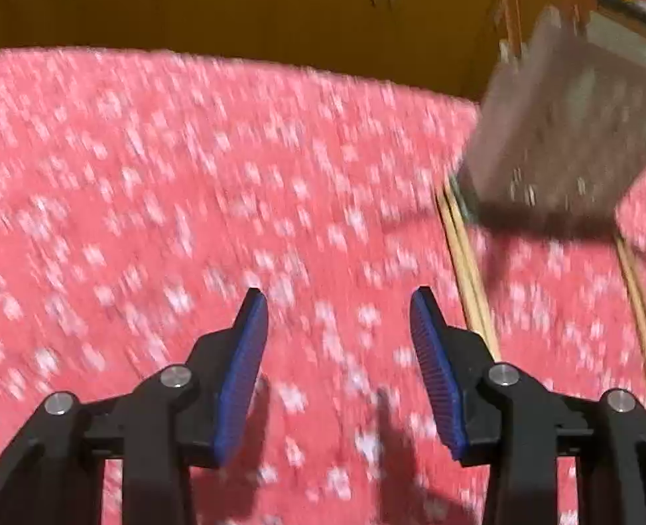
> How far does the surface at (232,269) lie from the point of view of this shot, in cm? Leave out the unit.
20.5
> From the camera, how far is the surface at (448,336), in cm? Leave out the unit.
9.7
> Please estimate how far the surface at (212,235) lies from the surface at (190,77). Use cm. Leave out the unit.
18.7
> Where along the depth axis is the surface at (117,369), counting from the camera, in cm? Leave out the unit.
15.9
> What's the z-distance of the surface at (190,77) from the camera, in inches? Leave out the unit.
12.6
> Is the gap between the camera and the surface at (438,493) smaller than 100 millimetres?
No.
